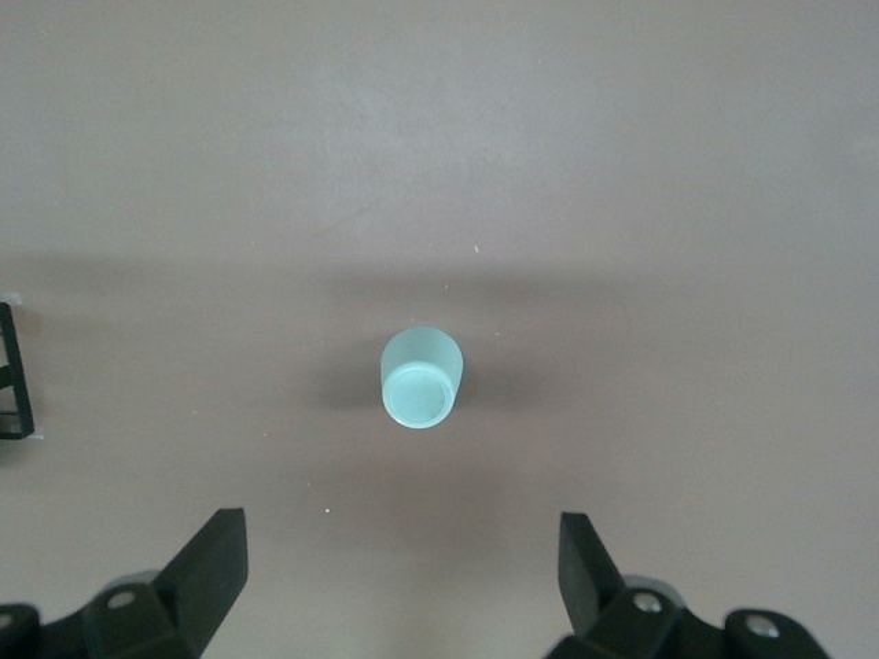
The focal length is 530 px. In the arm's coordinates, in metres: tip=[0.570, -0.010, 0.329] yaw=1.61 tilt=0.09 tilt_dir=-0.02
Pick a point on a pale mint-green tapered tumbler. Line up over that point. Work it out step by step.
Pale mint-green tapered tumbler: at (422, 360)
Where the gripper would land: (429, 321)
Error right in the image ~ -0.004 m
Error up in the image ~ -0.017 m
Image right, in the arm's axes = (cos(yaw), sin(yaw)) = (cos(1.61), sin(1.61)) = (-0.039, 0.999)
Image up, in the arm's axes = (-sin(yaw), cos(yaw)) = (-0.999, -0.039)
Move = error right * image right + error up * image up = -0.004 * (-0.039, 0.999) + (-0.017) * (-0.999, -0.039) = (0.017, -0.003) m
New position = tip + move = (0.570, -0.010) + (0.017, -0.003) = (0.587, -0.013) m
Length of the move = sqrt(0.017**2 + (-0.003)**2) = 0.017 m
Lined up already (within 0.02 m)? 0.017 < 0.02, so yes
